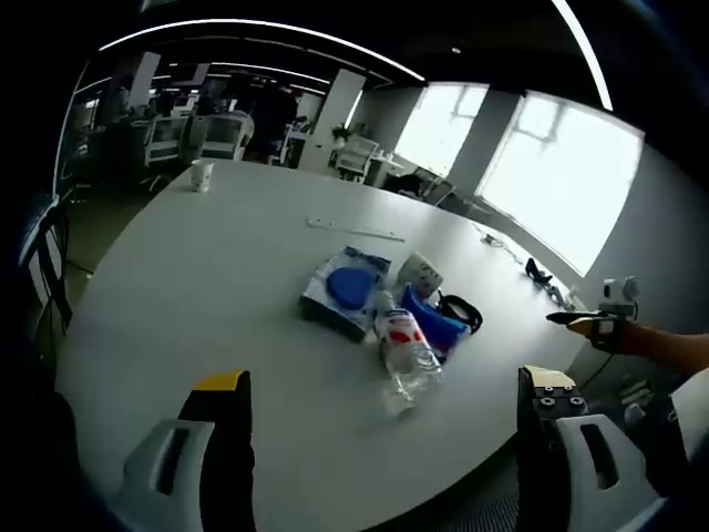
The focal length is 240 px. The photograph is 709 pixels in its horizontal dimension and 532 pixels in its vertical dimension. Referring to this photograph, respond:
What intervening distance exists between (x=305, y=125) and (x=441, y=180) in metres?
4.115

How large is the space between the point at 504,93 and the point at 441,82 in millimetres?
1488

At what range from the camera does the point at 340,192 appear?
0.899 meters

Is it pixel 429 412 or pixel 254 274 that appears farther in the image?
pixel 254 274

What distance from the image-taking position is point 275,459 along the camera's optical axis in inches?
5.84

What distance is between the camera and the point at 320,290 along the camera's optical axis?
0.359m

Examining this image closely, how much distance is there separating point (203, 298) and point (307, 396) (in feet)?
0.638

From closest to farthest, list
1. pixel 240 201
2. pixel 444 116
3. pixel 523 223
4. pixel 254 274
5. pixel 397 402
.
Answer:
pixel 397 402 < pixel 254 274 < pixel 240 201 < pixel 523 223 < pixel 444 116

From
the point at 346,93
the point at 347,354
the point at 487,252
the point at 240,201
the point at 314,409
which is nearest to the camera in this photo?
the point at 314,409

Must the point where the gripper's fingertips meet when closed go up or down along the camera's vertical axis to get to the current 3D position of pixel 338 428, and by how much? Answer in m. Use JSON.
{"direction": "down", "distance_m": 0.110}

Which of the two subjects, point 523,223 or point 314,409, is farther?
point 523,223

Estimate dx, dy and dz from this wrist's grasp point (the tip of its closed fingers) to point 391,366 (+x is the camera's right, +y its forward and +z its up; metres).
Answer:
(0.021, 0.153, -0.066)

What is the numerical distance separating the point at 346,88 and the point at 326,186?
5.329m

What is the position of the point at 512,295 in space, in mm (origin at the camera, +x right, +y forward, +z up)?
(466, 711, -76)

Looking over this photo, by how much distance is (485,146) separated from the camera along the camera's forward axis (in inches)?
104.29

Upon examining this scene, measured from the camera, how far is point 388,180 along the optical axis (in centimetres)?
293.4

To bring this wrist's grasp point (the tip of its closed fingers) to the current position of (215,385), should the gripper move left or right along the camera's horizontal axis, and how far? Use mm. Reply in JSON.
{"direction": "left", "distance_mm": 66}

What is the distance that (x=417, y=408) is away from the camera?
0.256m

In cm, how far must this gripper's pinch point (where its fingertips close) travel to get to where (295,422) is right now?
14.3

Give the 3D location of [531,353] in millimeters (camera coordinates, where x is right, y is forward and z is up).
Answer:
(376, 460, -194)

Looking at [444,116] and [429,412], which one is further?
[444,116]

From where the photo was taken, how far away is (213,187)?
1.748 ft

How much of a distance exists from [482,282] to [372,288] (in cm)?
43.8

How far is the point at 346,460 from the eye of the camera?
0.174m

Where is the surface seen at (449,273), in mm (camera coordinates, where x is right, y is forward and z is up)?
(204, 643, 0)

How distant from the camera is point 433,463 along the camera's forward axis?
19.4cm

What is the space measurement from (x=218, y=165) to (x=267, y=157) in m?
1.837
